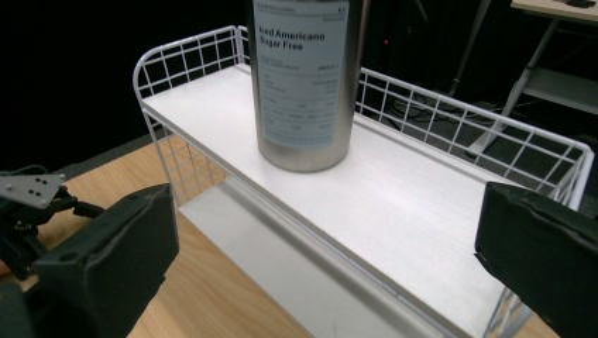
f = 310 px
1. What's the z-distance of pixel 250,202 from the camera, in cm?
Along the camera's viewing axis, pixel 250,202 is 49.3 cm out.
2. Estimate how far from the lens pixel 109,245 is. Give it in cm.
Pixel 109,245 is at a depth of 6.0 cm.
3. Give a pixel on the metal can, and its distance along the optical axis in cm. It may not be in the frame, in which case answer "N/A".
305,85, 20.5 cm
